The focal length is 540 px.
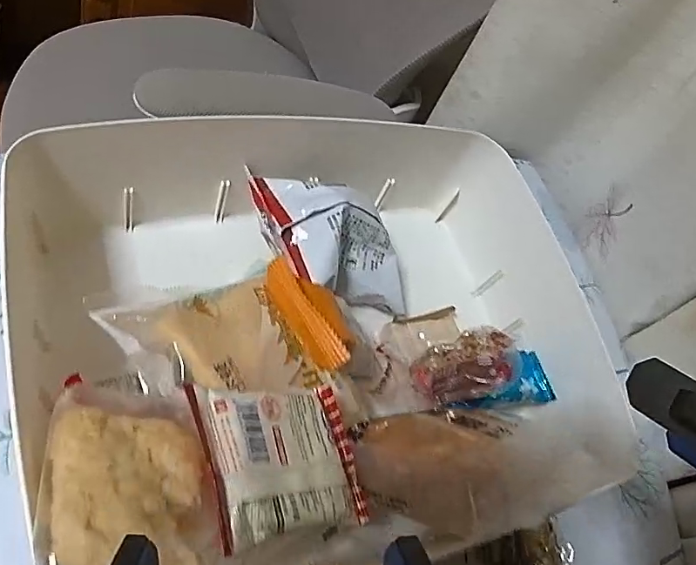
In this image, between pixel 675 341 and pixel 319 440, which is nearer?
pixel 319 440

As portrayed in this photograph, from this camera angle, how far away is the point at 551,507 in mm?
232

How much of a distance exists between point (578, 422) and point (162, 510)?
26.1cm

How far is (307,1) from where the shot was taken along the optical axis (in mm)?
681

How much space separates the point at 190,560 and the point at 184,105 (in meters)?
0.32

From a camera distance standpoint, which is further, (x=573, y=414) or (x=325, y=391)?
(x=573, y=414)

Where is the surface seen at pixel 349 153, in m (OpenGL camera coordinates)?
(0.003, 0.083, -0.340)

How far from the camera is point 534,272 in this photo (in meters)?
0.35

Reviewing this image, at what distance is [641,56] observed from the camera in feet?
1.30

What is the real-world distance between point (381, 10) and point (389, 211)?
311mm

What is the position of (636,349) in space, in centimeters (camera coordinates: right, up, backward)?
(26.3, -4.5, -43.7)

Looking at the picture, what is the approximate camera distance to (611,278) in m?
0.46

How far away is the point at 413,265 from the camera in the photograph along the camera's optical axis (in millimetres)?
391

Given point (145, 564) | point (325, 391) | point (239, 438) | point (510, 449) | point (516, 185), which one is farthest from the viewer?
point (516, 185)

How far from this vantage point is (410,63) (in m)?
0.53

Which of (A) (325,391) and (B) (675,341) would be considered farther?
(B) (675,341)

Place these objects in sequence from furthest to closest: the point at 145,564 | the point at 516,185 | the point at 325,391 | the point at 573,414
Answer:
the point at 516,185
the point at 573,414
the point at 325,391
the point at 145,564

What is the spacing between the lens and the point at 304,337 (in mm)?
227

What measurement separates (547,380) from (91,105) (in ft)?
2.05

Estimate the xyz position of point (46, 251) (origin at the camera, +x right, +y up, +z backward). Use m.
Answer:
(-0.174, 0.026, -0.283)

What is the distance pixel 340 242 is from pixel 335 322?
3.31 inches

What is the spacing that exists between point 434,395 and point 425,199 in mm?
171

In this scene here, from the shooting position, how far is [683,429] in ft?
0.48
